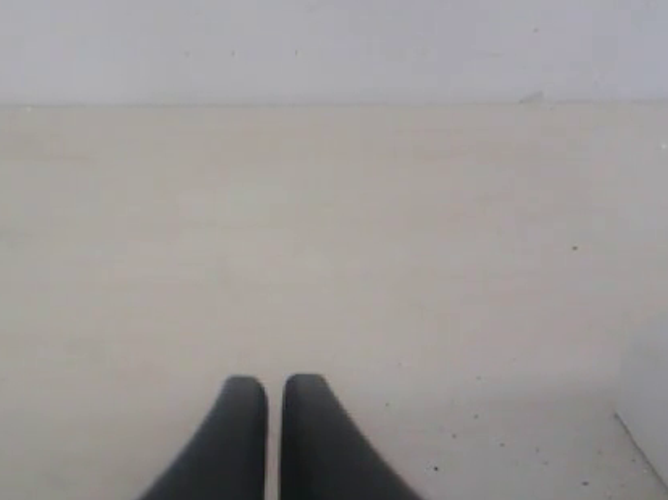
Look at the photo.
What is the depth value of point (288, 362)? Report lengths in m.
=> 0.413
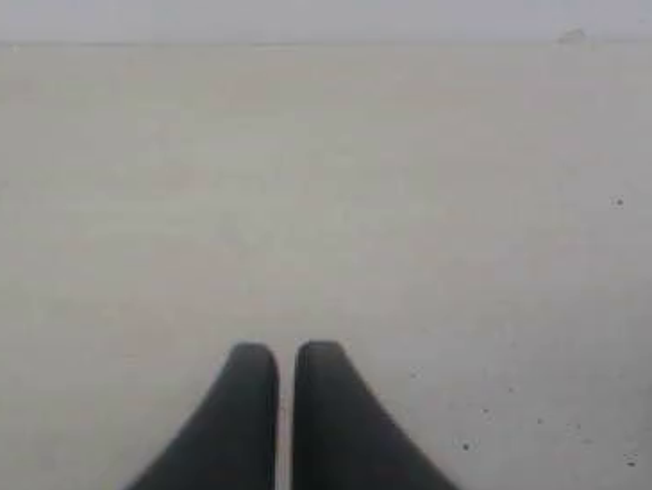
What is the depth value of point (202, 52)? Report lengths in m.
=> 0.669
